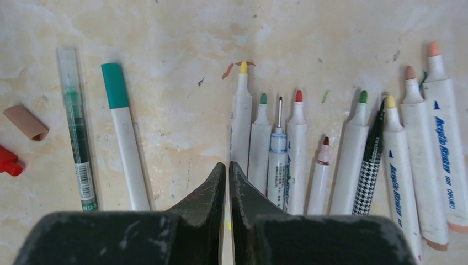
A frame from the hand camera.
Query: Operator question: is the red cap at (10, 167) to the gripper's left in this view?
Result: yep
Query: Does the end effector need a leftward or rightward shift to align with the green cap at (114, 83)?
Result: left
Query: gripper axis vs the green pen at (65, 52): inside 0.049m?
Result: nope
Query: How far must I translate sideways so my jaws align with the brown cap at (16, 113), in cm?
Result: 16.2cm to the left
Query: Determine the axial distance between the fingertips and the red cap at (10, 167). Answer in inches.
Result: around 0.9in
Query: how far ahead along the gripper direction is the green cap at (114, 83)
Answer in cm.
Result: around 5.1cm
